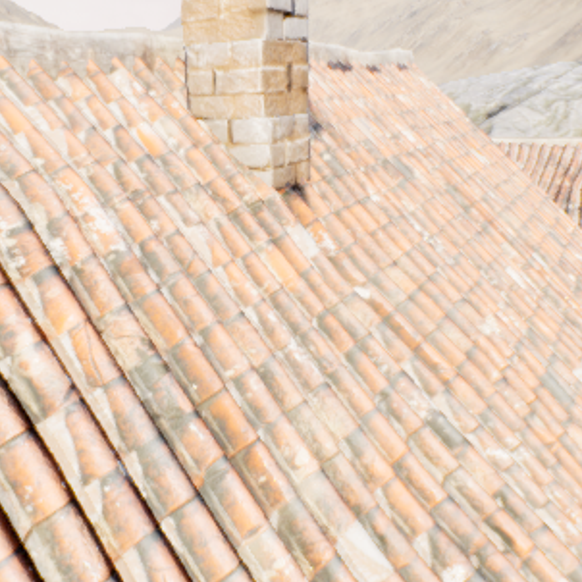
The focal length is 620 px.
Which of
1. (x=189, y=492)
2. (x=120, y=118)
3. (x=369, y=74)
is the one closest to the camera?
(x=189, y=492)

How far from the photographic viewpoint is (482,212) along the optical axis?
18.1 ft

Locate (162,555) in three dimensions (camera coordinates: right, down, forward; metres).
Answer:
(-0.35, 0.70, 1.68)

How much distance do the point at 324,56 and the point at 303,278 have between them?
3107mm

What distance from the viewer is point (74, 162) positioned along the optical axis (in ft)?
8.14

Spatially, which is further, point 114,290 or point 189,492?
point 114,290

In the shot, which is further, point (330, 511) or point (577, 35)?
point (577, 35)

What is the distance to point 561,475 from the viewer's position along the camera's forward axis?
11.4ft

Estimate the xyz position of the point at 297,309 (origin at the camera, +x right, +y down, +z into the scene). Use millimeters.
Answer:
(14, 71, 2825)

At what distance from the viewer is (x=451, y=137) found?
6.48 meters

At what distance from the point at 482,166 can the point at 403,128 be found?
4.22 feet

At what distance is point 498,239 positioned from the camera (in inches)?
209

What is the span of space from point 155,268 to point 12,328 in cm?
73

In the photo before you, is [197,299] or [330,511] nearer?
[330,511]

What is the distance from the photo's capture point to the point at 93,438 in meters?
1.74

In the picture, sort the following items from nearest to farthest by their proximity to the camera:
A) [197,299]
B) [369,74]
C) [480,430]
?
[197,299]
[480,430]
[369,74]

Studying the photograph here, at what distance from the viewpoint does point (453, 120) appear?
6.97 m

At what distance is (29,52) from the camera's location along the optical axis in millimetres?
2671

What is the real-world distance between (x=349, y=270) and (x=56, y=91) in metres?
1.74

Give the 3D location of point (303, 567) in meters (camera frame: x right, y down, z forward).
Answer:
(0.02, 0.87, 2.05)

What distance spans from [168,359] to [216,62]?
5.96ft

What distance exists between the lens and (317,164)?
13.0 feet

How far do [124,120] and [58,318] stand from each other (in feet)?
4.52
